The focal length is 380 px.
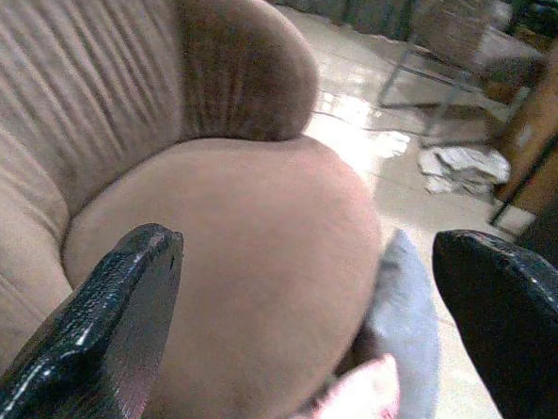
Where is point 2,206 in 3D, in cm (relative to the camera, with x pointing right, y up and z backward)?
(-29.7, 0.3, -41.2)

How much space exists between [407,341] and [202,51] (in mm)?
526

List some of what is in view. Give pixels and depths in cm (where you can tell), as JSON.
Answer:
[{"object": "tiled floor", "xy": [374, 169]}, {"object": "pink pillow", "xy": [350, 407], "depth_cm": 39.6}, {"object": "pale blue-grey pillow", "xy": [406, 318], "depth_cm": 48.6}]

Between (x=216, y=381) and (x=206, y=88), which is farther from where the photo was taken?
(x=206, y=88)

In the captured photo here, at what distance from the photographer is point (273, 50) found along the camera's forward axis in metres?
0.64

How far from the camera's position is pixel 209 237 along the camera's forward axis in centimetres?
50.2

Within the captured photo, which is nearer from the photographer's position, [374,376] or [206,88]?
[374,376]

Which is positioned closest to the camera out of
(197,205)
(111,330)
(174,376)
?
(111,330)

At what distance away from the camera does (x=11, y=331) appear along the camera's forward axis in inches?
13.15

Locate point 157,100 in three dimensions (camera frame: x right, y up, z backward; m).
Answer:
(-0.194, 0.175, -0.615)

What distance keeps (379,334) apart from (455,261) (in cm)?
40.3

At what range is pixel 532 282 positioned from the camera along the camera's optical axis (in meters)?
0.07

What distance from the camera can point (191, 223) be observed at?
0.52 meters

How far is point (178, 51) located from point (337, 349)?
19.75 inches

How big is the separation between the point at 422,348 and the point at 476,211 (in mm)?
727

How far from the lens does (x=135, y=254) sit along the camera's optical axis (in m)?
0.07

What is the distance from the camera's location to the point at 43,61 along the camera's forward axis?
0.48m

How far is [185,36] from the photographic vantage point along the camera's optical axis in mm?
608
